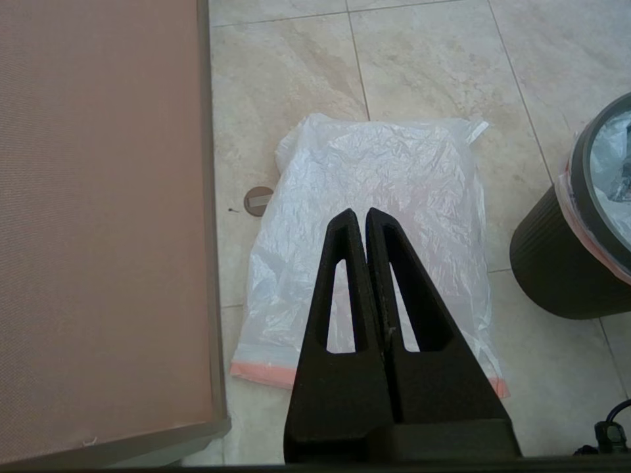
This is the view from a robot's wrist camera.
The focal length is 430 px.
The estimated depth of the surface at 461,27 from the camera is 35.5 in.
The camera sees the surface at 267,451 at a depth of 24.3 in.
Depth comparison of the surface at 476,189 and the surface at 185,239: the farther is the surface at 476,189.
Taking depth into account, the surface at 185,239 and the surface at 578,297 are 21.0 in apart.
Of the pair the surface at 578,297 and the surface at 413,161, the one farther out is the surface at 413,161.
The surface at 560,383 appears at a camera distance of 25.3 in.
